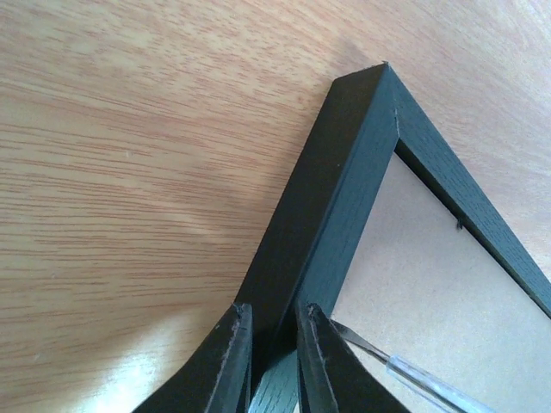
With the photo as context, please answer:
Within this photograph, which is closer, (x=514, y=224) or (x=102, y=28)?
(x=102, y=28)

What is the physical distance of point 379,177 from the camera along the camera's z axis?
0.113m

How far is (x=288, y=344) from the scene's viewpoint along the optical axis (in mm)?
95

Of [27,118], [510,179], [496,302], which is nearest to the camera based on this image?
[27,118]

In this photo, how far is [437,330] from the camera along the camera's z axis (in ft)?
0.565

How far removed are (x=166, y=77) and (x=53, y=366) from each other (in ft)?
0.262

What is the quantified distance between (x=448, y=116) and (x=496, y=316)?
0.138 meters

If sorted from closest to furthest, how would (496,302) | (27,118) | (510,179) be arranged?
1. (27,118)
2. (496,302)
3. (510,179)

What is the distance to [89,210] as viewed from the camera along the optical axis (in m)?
0.084

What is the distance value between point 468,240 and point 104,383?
0.179m

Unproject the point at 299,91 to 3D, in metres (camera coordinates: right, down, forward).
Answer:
(0.010, -0.040, 0.121)

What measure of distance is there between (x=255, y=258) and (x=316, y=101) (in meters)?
0.062

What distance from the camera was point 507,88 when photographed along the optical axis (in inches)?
8.99

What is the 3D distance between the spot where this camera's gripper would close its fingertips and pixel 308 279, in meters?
0.016

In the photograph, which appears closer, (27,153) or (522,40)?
(27,153)

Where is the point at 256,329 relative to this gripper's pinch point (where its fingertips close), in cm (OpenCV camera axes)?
(-0.5, 0.3, 0.2)

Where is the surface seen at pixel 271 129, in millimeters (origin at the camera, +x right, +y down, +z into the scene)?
(0, -25, 115)

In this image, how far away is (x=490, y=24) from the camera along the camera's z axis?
0.207 metres

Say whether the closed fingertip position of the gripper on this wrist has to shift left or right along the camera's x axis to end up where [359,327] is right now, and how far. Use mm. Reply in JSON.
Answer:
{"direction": "right", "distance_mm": 33}

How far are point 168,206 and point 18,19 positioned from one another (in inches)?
2.11

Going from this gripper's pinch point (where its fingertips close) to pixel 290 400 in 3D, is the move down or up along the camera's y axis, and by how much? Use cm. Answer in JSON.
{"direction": "down", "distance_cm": 2.4}

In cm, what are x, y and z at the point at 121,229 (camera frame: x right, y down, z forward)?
(-4.0, 0.7, 8.9)

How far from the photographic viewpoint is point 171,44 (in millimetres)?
93

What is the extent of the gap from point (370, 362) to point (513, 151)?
20.0 centimetres

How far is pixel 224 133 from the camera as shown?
10.5cm

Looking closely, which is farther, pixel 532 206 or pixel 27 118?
pixel 532 206

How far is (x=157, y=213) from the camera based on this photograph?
9.5 cm
